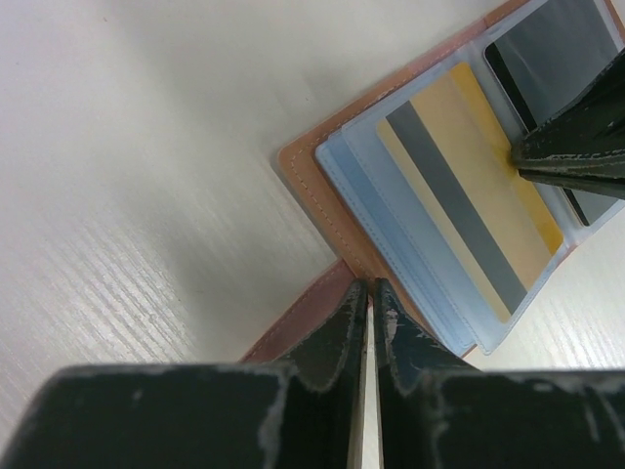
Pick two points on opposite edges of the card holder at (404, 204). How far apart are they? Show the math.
Physical span ≈ 9.7 cm
Opposite edges: (412, 65), (552, 270)
Span in pixels = √((552 − 412)² + (270 − 65)²) = 248 px
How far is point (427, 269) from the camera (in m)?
0.147
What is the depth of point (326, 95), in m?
0.146
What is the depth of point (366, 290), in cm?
13.5
